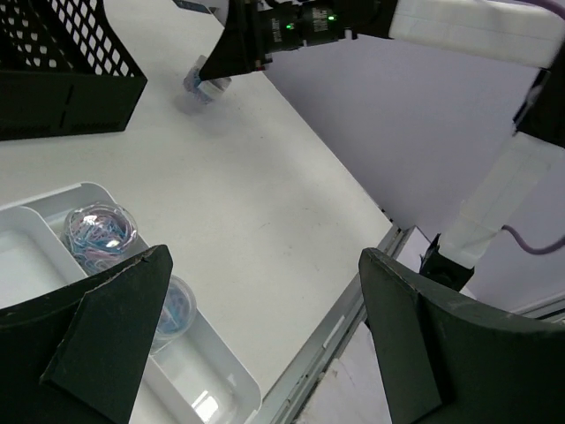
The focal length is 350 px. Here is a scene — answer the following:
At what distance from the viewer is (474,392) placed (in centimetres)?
6.4

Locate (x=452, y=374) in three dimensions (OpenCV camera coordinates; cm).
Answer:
(3.6, 3.3, 7.0)

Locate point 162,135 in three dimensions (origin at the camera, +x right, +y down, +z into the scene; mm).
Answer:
(-161, -114, 494)

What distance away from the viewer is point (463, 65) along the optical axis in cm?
67.4

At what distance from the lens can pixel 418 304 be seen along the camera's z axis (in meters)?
0.09

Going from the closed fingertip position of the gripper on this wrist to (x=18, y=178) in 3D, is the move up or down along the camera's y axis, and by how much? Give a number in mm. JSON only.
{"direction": "up", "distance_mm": 53}

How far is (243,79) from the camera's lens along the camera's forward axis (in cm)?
73.4

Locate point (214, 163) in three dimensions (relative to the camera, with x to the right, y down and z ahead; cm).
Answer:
(-9.3, -7.8, 52.8)

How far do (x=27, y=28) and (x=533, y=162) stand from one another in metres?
0.64

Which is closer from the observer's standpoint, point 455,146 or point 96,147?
point 96,147

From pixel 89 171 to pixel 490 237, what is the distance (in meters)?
0.51

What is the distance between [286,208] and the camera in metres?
0.57

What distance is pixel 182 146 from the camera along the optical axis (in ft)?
1.66

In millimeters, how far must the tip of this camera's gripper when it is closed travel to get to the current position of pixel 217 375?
245

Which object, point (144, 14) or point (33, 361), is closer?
point (33, 361)

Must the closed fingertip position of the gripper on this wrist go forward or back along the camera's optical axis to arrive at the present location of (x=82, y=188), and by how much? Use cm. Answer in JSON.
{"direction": "forward", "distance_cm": 18.3}

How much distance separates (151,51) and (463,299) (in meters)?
0.65

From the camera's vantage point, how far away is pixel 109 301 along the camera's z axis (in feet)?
0.32

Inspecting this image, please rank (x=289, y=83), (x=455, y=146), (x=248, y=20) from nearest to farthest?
(x=248, y=20) → (x=455, y=146) → (x=289, y=83)

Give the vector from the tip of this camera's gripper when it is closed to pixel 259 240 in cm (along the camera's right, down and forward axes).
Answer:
(-1.8, 1.9, 34.3)

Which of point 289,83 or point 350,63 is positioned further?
point 289,83

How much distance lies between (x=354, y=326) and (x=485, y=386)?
47.4 centimetres

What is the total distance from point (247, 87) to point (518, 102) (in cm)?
52.7

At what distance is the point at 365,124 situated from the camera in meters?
0.81

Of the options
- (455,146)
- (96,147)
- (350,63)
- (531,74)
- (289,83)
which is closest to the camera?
(96,147)

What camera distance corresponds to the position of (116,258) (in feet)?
0.98

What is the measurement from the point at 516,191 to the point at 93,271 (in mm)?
478
